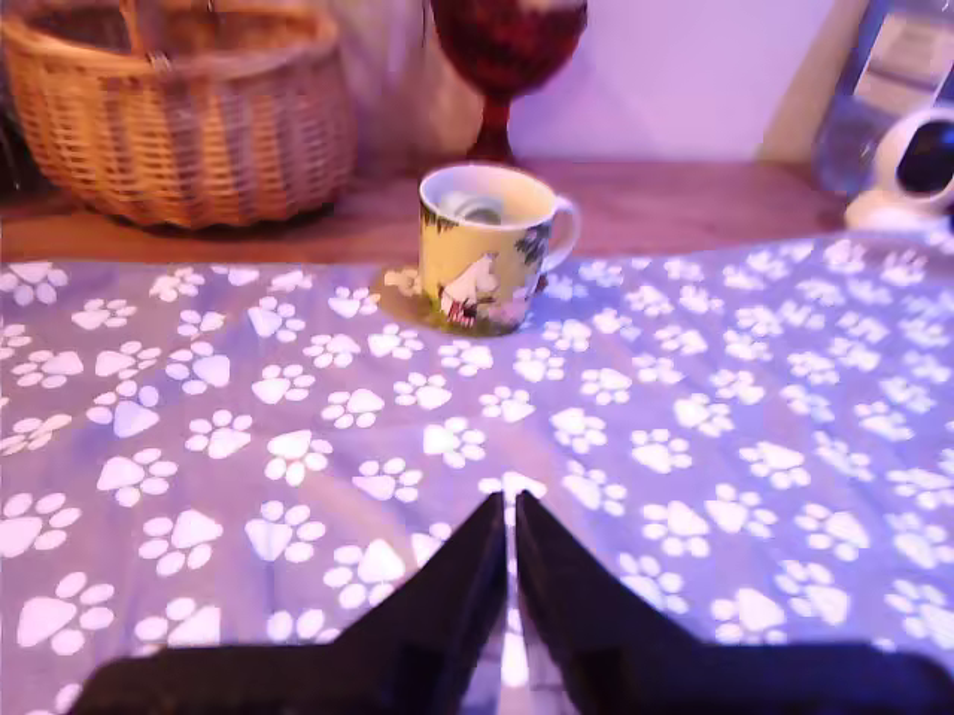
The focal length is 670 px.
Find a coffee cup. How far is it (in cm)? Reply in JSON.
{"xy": [482, 252], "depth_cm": 37.5}
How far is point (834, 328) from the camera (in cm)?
47.0
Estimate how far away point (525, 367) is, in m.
0.40
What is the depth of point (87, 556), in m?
0.27
